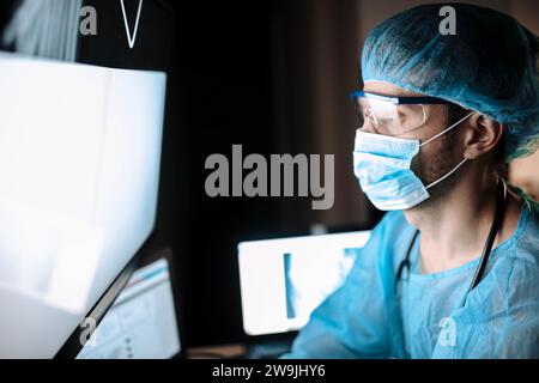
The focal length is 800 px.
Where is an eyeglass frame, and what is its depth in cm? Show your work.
Pixel: (400, 98)
Edge pixels: (350, 95), (452, 103)
Apparent size = √((452 − 350)² + (103 − 95)²) = 102 px
True size ≈ 13.0 cm
Distance from the camera = focal length × true size ÷ apparent size = 800 × 13.0 ÷ 102 = 102.0 cm
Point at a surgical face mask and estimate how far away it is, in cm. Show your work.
Pixel: (392, 169)
Edge pixels: (353, 166), (461, 165)
Apparent size = √((461 − 353)² + (166 − 165)²) = 108 px
True size ≈ 14.2 cm
Distance from the camera = focal length × true size ÷ apparent size = 800 × 14.2 ÷ 108 = 105.2 cm
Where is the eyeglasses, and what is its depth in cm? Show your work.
Pixel: (393, 111)
Edge pixels: (356, 110), (450, 103)
Apparent size = √((450 − 356)² + (110 − 103)²) = 94 px
True size ≈ 12.3 cm
Distance from the camera = focal length × true size ÷ apparent size = 800 × 12.3 ÷ 94 = 104.7 cm
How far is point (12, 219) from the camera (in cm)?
78.6
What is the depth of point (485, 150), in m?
1.045
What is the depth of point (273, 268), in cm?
116.4
